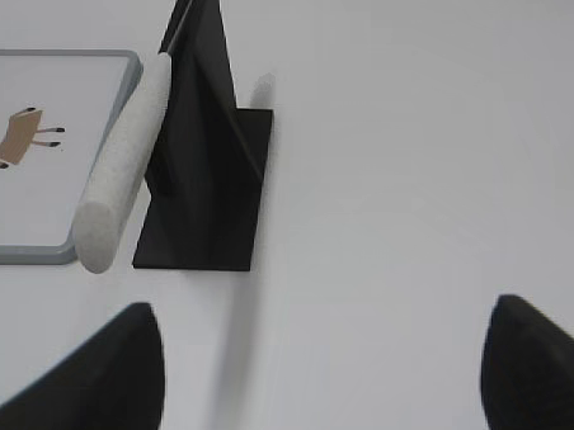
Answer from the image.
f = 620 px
Q1. Estimate how far the handle at pixel <108, 198> sits to the left or right of the gripper tips.
a: left 8.7 centimeters b: right 8.7 centimeters
A1. a

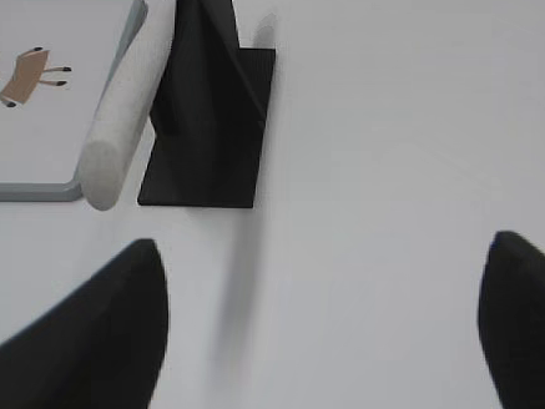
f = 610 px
Q2. Estimate how far the handle at pixel <112, 140> sits to the left or right of the gripper tips.
a: left 8.7 centimeters b: right 8.7 centimeters
A2. a

